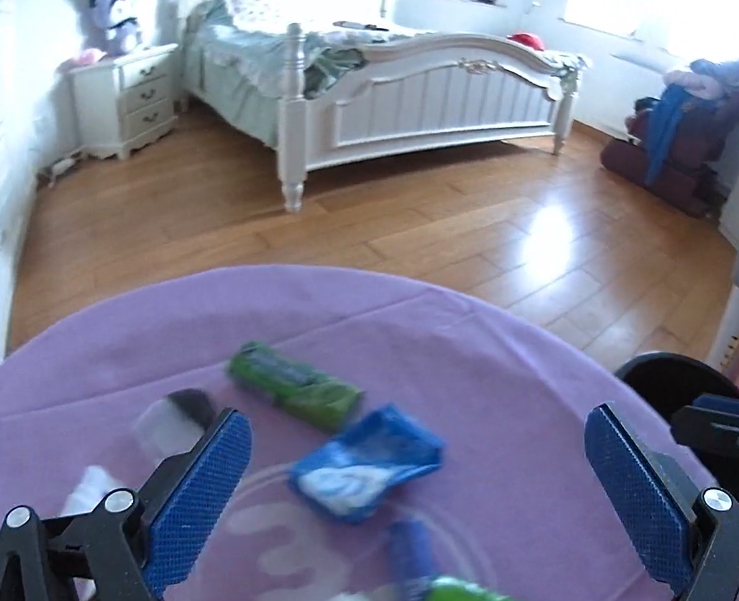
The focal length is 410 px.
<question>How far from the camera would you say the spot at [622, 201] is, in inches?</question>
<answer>Depth: 77.5in.</answer>
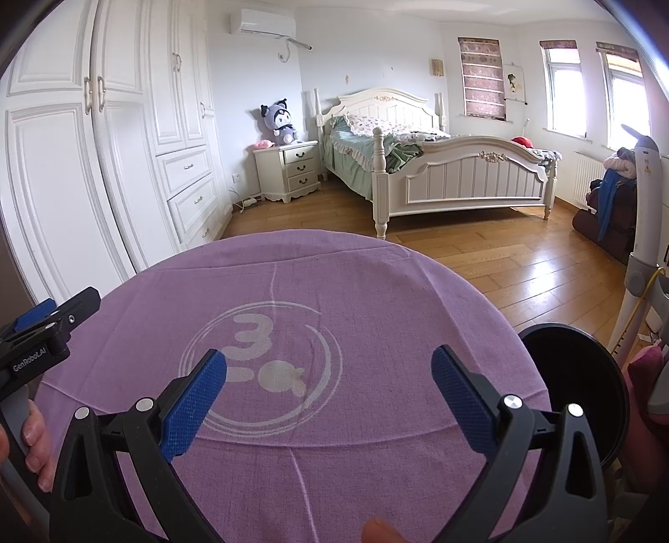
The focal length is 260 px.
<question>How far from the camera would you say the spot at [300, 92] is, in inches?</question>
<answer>Depth: 106.3in.</answer>
